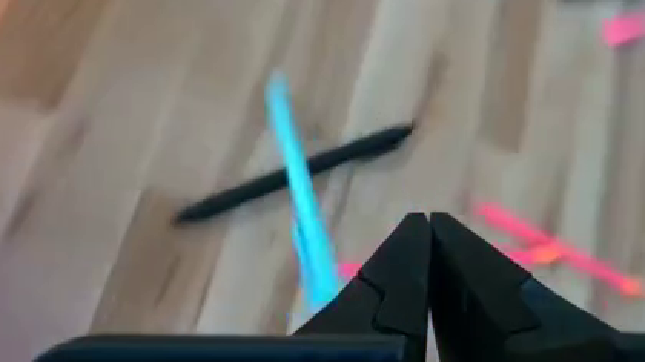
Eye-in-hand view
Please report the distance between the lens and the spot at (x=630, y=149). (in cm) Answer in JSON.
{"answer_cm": 37.6}
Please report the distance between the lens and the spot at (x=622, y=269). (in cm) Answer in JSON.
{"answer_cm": 35.9}
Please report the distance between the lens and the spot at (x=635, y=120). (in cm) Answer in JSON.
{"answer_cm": 38.3}
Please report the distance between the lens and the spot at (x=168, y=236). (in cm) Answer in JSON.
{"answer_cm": 24.7}
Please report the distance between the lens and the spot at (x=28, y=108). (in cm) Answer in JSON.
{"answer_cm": 23.1}
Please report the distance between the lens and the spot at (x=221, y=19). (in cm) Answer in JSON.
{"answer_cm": 26.6}
